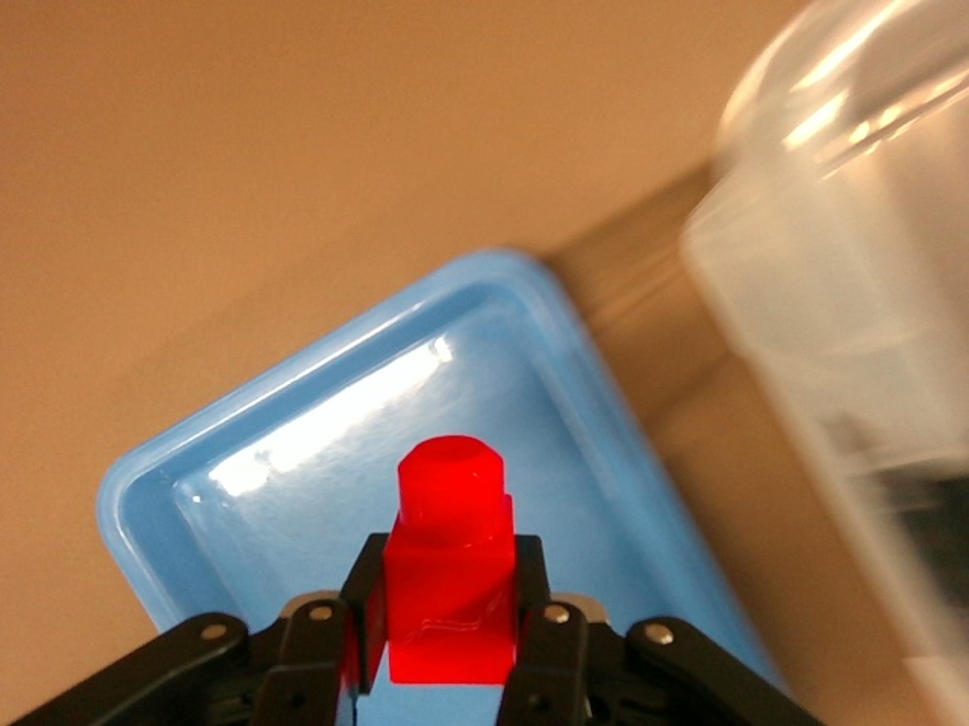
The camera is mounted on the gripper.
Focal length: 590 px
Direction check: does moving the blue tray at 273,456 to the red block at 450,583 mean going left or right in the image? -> Right
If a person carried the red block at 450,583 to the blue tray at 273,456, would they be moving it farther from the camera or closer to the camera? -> Farther
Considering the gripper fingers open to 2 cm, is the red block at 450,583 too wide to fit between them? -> Yes
